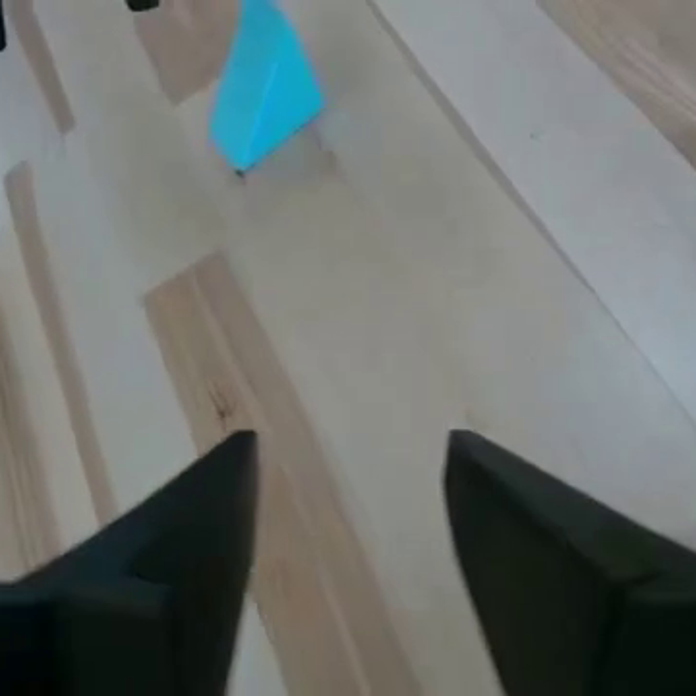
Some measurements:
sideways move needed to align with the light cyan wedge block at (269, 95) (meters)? 0.020 to the left
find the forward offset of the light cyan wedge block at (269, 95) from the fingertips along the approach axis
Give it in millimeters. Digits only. 140
